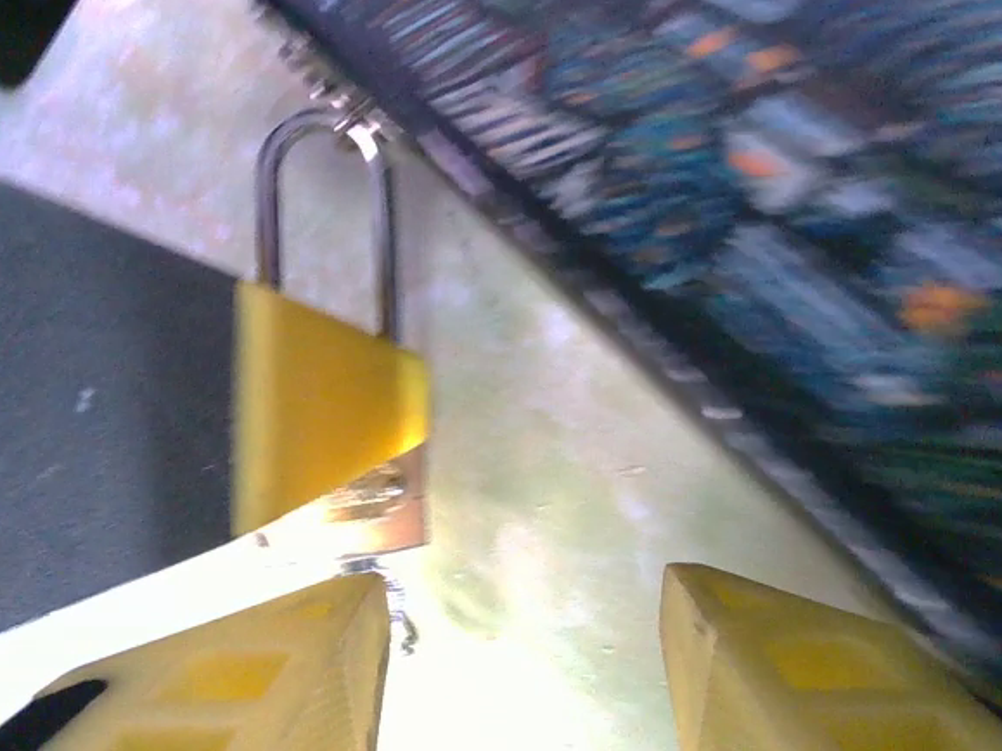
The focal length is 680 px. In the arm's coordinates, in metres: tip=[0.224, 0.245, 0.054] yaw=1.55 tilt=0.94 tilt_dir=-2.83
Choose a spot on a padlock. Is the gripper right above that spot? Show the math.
Padlock: at (383, 500)
Spot straight below the gripper: (618, 610)
Error right in the picture ≈ -0.030 m
Error up in the picture ≈ 0.018 m
Picture right, in the arm's axes = (cos(yaw), sin(yaw)) = (cos(1.55), sin(1.55)) = (0.021, 1.000)
Picture up, in the arm's axes = (-sin(yaw), cos(yaw)) = (-1.000, 0.021)
Move = error right * picture right + error up * picture up = -0.030 * (0.021, 1.000) + 0.018 * (-1.000, 0.021) = (-0.019, -0.030) m
Target = tip + move = (0.224, 0.245) + (-0.019, -0.030) = (0.205, 0.215) m
Distance to move = sqrt((-0.019)^2 + (-0.030)^2) = 0.036 m
Lined up (within 0.02 m)? 0.036 >= 0.02, so no
